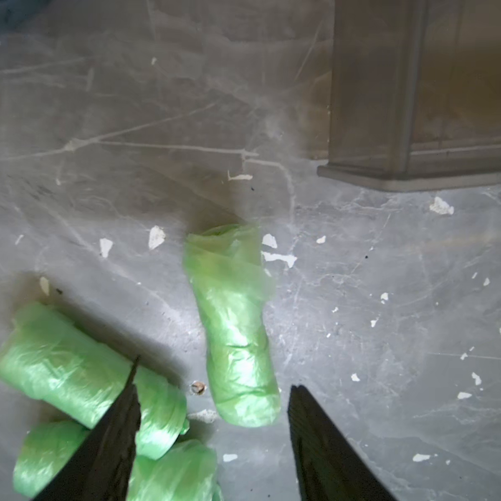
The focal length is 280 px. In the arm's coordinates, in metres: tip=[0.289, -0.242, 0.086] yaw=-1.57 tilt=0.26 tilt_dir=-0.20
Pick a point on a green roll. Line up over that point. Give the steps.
Green roll: pixel (228, 280)
Going straight down, the gripper lands at: (205, 326)
Error right in the picture ~ 0.011 m
Error up in the picture ~ 0.025 m
Picture right, in the arm's axes = (cos(yaw), sin(yaw)) = (cos(-1.57), sin(-1.57)) = (0.001, -1.000)
Picture up, in the arm's axes = (-sin(yaw), cos(yaw)) = (1.000, 0.001)
Move = error right * picture right + error up * picture up = 0.011 * (0.001, -1.000) + 0.025 * (1.000, 0.001) = (0.025, -0.011) m
Goal = tip + move = (0.289, -0.242) + (0.025, -0.011) = (0.314, -0.253) m
Length of the move = sqrt(0.025**2 + (-0.011)**2) = 0.027 m
Lined up to begin with (within 0.02 m)? 0.027 >= 0.02, so no
